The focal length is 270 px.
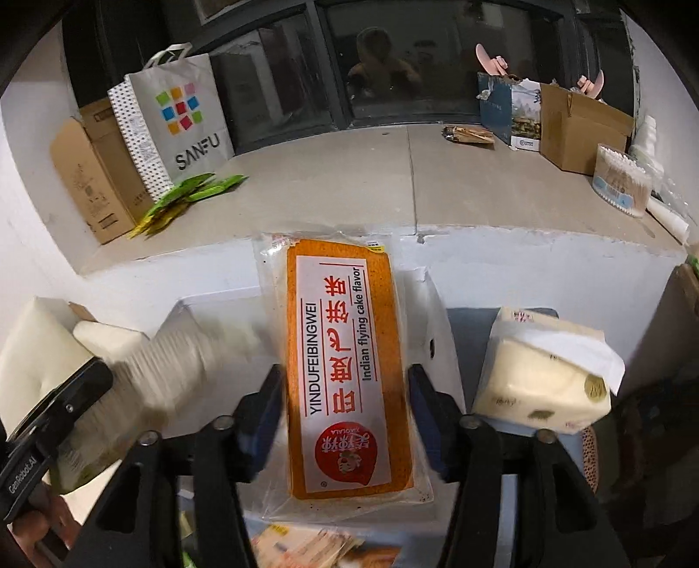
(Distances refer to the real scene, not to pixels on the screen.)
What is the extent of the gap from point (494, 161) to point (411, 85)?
1.312 ft

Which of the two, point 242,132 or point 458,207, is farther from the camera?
point 242,132

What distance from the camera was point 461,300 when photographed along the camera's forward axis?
32.0cm

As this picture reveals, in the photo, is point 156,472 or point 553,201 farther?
point 553,201

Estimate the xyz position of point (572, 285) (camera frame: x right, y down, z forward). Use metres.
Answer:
(0.297, -0.022, 0.256)

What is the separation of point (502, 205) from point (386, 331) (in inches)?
9.81

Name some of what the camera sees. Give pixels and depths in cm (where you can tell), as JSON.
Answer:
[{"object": "open carton", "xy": [577, 127]}, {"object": "brown cardboard box", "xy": [94, 175]}, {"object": "stone window ledge", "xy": [393, 184]}, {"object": "white SANFU shopping bag", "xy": [175, 118], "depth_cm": 48.5}]

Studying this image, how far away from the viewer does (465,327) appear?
317 millimetres

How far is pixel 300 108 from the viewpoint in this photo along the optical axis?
0.642 m

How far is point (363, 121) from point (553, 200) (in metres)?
0.587

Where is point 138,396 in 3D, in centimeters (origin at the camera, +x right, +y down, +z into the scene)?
(-20.9, 9.5, 20.0)

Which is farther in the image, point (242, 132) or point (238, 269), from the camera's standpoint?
point (242, 132)

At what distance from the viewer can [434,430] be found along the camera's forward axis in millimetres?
79

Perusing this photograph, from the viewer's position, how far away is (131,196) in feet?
1.614

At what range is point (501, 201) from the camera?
0.890ft

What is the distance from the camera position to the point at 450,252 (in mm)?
273

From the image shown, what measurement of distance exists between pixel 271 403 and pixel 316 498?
0.049m

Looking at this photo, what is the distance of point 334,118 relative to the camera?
2.116ft
